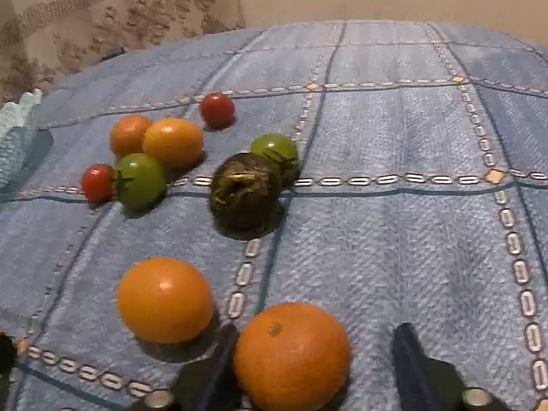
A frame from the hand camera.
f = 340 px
If x increases rightward in the image, is the image x of the smooth orange fruit at pixel (291, 360) minus the image x of the smoother orange at pixel (172, 141) positive or negative?
Answer:
positive
If the image were rotated 90 degrees counterclockwise, would the smooth orange fruit at pixel (291, 360) be above or below the smoother orange at pixel (172, 141)?
Answer:
above
